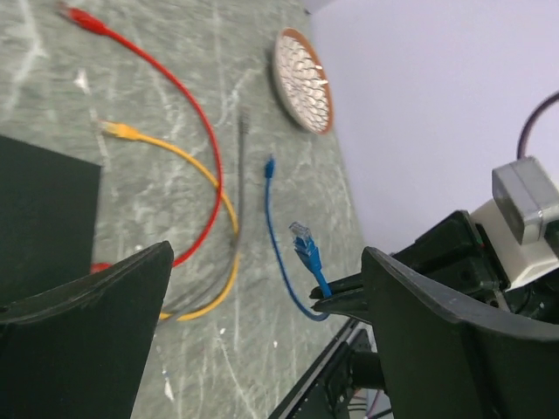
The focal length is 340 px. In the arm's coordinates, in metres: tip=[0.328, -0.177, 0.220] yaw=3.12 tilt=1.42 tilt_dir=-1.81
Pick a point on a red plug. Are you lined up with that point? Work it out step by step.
Red plug: at (79, 17)
Going straight down, the gripper lands at: (52, 297)
Error right in the image ≈ -0.052 m (measured parallel to the ground, though from here the point appears right of the landing spot)
Error up in the image ≈ 0.247 m
Image right, in the arm's axes = (cos(yaw), sin(yaw)) = (cos(3.12), sin(3.12)) = (-1.000, 0.022)
Image up, in the arm's axes = (-sin(yaw), cos(yaw)) = (-0.022, -1.000)
Move = error right × image right + error up × image up = -0.052 × (-1.000, 0.022) + 0.247 × (-0.022, -1.000) = (0.047, -0.248) m
Goal = tip + move = (0.328, -0.177) + (0.047, -0.248) = (0.375, -0.425) m
Length of the move = √(0.047² + (-0.248)²) = 0.252 m
Lined up (within 0.02 m)? 0.252 ≥ 0.02, so no
